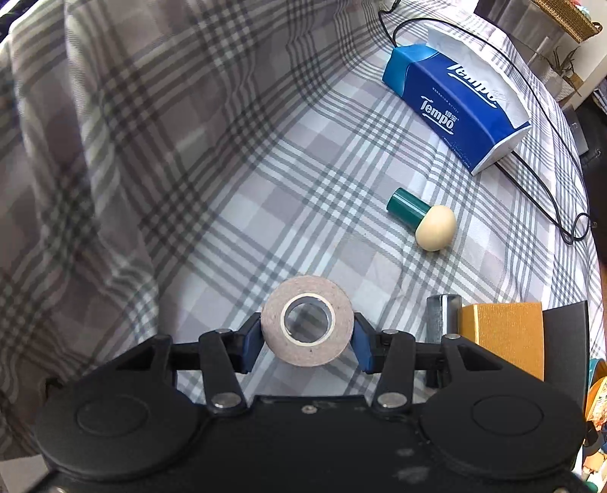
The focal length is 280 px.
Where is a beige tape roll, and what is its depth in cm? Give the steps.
Position in the image: (319, 291)
Edge pixels: (261, 321), (353, 321)
Apparent size = 353 − 261 = 92 px
True size ≈ 4.6 cm
Distance from the camera = focal length × true size ÷ apparent size = 280 × 4.6 ÷ 92 = 14.0 cm
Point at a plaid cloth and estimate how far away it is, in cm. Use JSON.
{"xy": [192, 154], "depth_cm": 18.4}
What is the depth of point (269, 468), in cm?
4.0
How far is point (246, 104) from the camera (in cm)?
21.0
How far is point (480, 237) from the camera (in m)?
0.24
